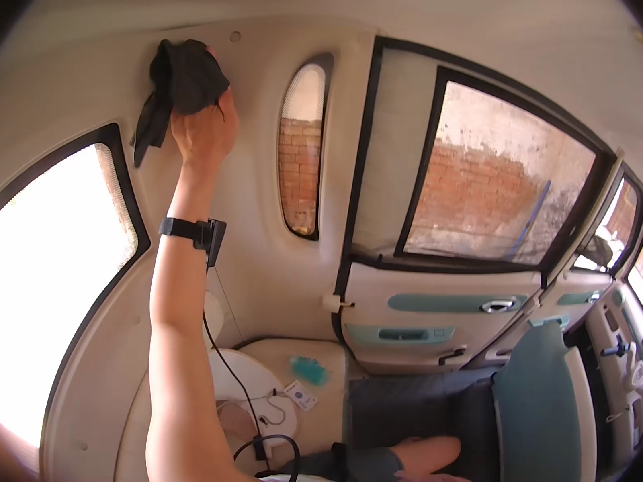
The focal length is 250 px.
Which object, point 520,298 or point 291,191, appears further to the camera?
point 291,191

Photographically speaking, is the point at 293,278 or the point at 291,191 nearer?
the point at 293,278

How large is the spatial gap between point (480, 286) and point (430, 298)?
148 mm

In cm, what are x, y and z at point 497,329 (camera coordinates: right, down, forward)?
(61.6, 31.6, 67.0)

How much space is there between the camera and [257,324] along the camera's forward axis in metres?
0.669

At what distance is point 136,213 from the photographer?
340 millimetres

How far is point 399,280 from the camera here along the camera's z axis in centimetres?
54.2

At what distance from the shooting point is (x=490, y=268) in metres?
0.528

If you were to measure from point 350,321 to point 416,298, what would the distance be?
191mm

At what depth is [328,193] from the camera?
0.423m

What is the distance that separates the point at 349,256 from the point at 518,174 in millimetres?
1518

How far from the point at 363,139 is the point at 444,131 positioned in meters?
1.125

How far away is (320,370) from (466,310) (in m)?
0.443

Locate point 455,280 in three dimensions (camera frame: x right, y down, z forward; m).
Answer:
(0.329, 0.099, 0.542)

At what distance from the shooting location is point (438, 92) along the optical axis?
0.300 meters

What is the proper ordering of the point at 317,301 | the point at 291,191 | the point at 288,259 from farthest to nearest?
the point at 291,191 > the point at 317,301 > the point at 288,259

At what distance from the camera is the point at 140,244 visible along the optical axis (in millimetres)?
361

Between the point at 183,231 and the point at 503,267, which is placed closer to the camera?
the point at 183,231

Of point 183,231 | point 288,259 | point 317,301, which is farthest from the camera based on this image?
point 317,301

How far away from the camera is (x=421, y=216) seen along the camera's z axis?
5.052 feet

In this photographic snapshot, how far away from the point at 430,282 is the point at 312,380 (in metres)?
0.420

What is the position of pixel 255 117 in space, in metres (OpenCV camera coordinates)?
(-0.099, -0.183, 0.330)

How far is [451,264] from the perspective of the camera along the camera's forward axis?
0.534m
